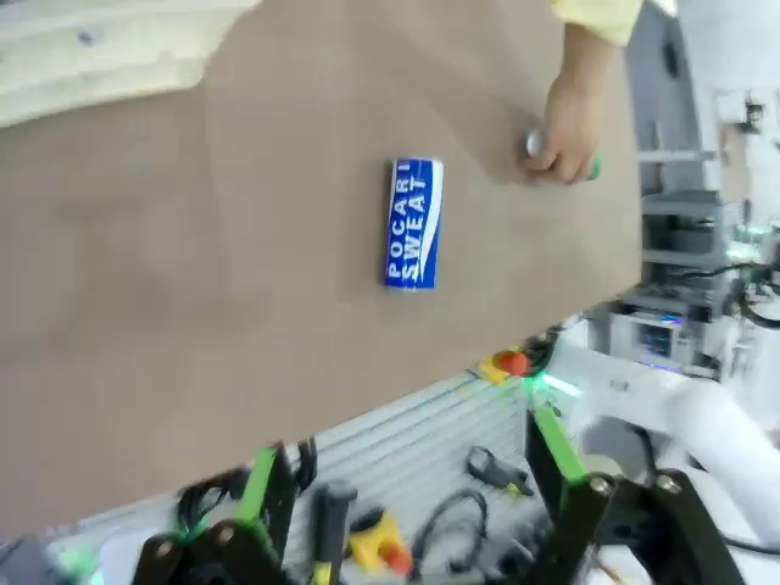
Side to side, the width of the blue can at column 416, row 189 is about 2 inches.
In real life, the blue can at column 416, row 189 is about 5 inches long.
